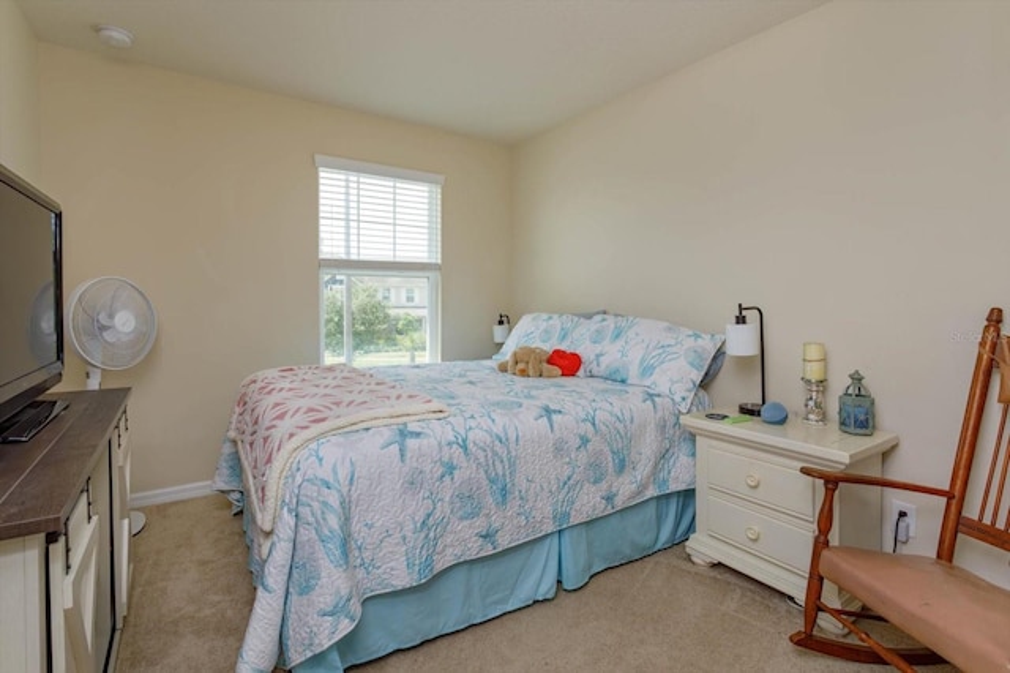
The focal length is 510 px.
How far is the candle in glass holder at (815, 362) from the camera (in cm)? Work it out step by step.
Edges: (814, 342), (814, 382)
True span ≈ 16.8 cm
Span in the image = 382 - 342 = 40 px
Distance from the camera = focal length × true span / span in the image = 510 × 16.8 / 40 = 214.2 cm
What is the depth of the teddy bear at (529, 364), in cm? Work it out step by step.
Edges: (497, 367), (561, 371)
True span ≈ 36.2 cm
Span in the image = √((561 - 497)² + (371 - 367)²) = 64 px
Distance from the camera = focal length × true span / span in the image = 510 × 36.2 / 64 = 288.5 cm
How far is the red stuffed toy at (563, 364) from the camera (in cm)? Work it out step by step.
Edges: (546, 361), (582, 361)
True span ≈ 20.2 cm
Span in the image = 582 - 546 = 36 px
Distance from the camera = focal length × true span / span in the image = 510 × 20.2 / 36 = 286.2 cm
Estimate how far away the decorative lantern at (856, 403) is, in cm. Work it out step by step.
Edges: (857, 369), (857, 435)
True span ≈ 26.0 cm
Span in the image = 435 - 369 = 66 px
Distance from the camera = focal length × true span / span in the image = 510 × 26.0 / 66 = 200.9 cm
